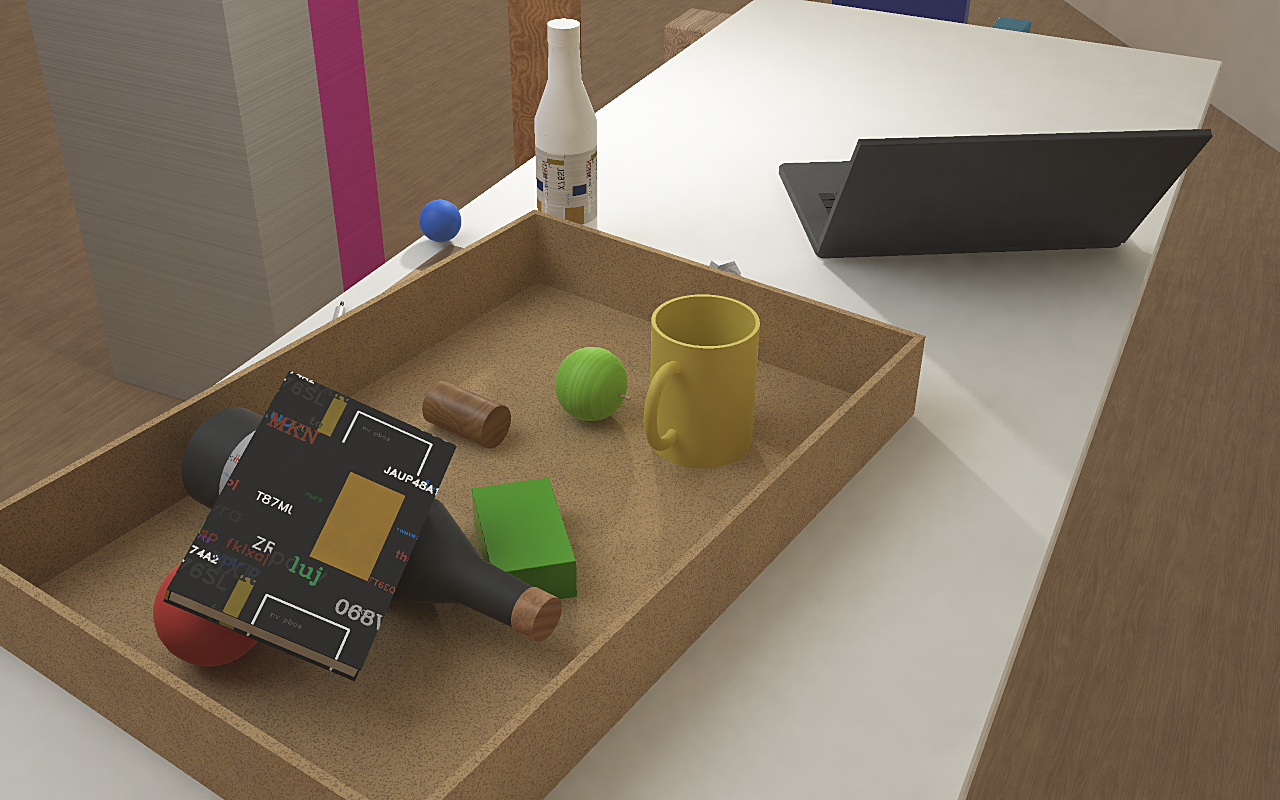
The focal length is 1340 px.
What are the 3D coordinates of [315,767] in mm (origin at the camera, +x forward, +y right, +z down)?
(697, -168, 190)

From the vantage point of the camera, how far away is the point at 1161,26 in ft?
13.758

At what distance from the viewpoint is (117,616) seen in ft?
2.940

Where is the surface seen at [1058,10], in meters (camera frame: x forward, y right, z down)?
(4.713, 1.467, -1.365)

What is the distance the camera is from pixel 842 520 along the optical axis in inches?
39.25

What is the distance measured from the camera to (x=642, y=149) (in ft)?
5.194

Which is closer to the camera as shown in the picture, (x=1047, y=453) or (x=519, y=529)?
(x=519, y=529)

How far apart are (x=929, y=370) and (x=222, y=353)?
1633 millimetres

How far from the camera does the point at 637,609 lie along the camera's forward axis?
801mm

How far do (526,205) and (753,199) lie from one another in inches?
9.74

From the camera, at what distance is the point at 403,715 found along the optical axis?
0.824 meters

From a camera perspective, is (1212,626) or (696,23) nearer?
(1212,626)

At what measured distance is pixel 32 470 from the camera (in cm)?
238.5

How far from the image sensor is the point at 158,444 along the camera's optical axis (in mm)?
968

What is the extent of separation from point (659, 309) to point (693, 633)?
0.886ft

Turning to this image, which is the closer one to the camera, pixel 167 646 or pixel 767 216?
pixel 167 646

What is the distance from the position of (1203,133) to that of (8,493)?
1997 mm
